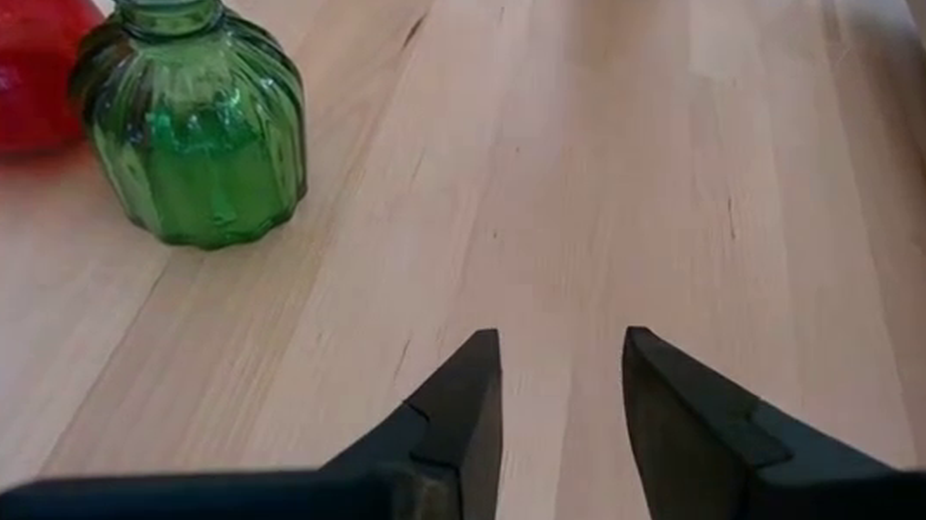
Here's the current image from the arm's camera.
(1) Suppose you trimmed away the left half of the picture. Would most of the green vase at 186,91 remain?
Solution: no
(2) Which side edge, left or right, would the green vase at 186,91 leave the frame through if it took the longest horizontal path out?
Solution: right
(3) With columns numbered from the left edge, is the column shift that would bring the red vase at 25,14 to the centre positive or negative?
Solution: positive
(4) After flipping this image so top swaps with bottom, is the red vase at 25,14 on the right or left?
Solution: left
